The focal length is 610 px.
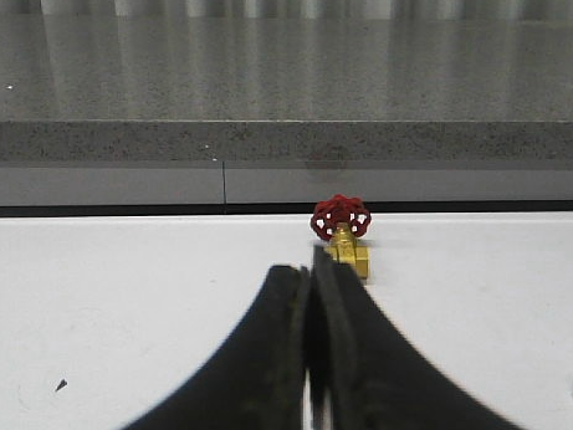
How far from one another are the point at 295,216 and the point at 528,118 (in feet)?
0.771

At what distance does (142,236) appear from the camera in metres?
0.562

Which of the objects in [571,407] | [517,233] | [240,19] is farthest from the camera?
[240,19]

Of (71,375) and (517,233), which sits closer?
(71,375)

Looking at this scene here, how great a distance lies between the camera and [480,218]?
584mm

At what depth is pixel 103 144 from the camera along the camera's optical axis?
564 mm

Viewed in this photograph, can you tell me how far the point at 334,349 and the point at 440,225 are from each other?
503mm

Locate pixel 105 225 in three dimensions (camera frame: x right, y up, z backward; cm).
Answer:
(-17.0, -0.9, -58.3)

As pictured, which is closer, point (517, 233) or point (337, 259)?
point (337, 259)

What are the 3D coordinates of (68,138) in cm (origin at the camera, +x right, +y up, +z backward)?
(-19.8, 7.0, -56.1)

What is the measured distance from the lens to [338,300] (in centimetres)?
10.5

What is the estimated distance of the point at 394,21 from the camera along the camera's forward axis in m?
1.015

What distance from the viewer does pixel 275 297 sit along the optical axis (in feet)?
0.356

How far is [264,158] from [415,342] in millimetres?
231

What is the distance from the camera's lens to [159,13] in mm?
1048

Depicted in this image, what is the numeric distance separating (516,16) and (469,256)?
688 millimetres

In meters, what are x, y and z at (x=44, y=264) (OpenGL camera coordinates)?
(-0.201, -0.040, -0.523)

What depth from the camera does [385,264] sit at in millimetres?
513

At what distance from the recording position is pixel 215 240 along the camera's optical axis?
55.4cm

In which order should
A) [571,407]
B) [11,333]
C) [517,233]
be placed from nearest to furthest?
[571,407], [11,333], [517,233]

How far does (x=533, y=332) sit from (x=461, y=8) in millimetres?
764

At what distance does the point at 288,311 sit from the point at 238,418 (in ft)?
0.110

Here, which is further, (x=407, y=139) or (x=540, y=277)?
(x=407, y=139)
